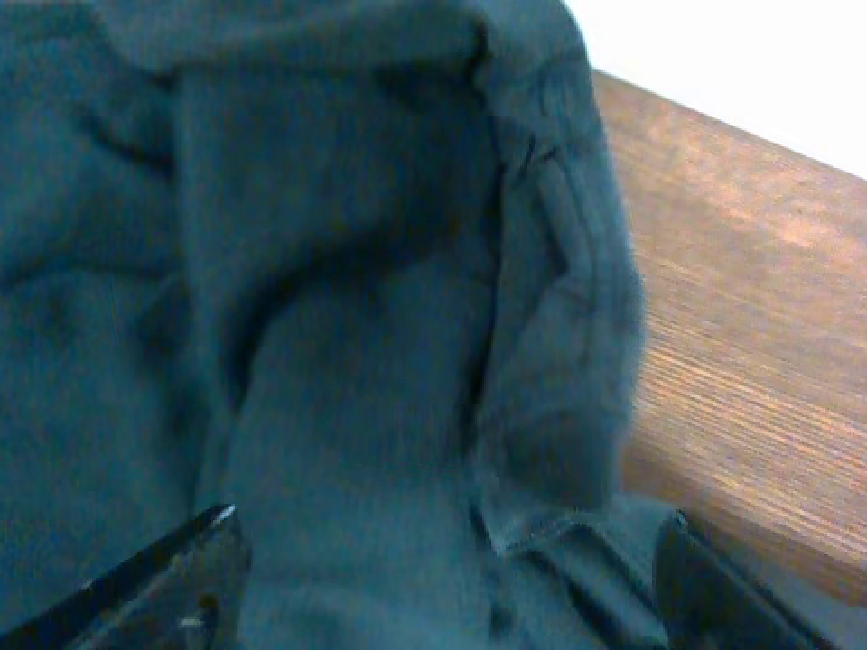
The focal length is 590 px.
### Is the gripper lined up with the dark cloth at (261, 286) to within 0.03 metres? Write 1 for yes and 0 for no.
0

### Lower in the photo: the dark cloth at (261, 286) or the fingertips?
the fingertips

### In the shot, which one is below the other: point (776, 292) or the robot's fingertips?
the robot's fingertips

